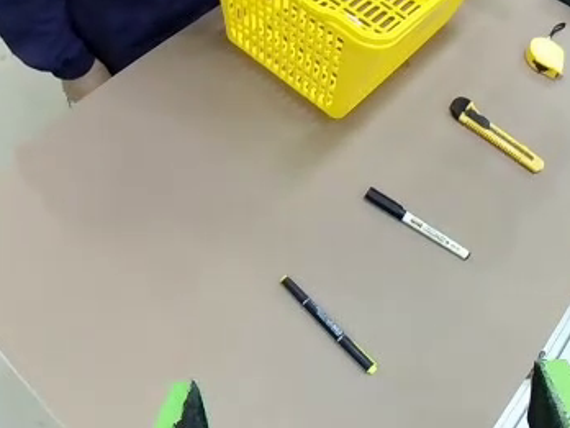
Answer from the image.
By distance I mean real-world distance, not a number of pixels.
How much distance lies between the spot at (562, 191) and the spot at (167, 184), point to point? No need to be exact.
about 49 cm
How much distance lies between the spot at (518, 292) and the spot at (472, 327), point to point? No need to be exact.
about 8 cm
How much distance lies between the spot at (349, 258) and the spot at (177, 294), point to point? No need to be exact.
about 19 cm
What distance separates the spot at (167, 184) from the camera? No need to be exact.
about 65 cm
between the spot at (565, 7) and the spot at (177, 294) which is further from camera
the spot at (565, 7)
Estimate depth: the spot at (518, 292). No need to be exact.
about 64 cm
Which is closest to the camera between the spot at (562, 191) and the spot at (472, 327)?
the spot at (472, 327)
